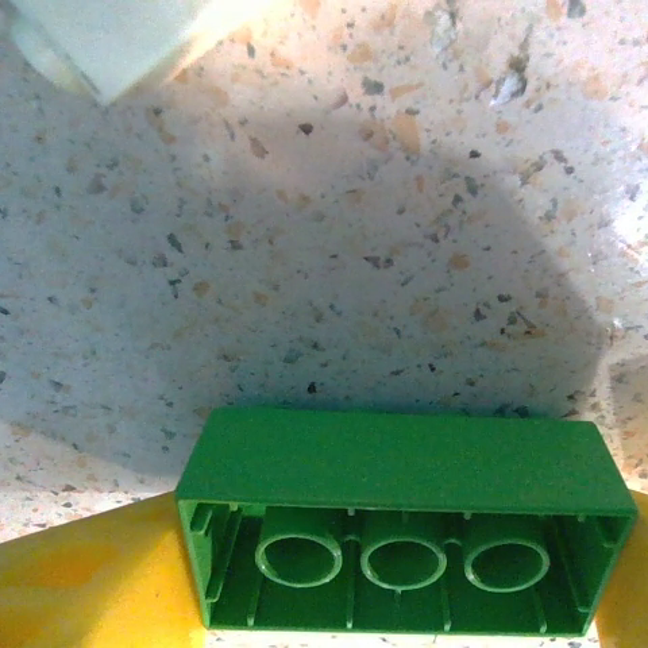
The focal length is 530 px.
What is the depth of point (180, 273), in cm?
7.9
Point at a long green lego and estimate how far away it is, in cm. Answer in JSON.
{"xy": [330, 520], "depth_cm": 8.1}
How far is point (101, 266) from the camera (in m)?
0.08
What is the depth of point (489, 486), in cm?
7.6
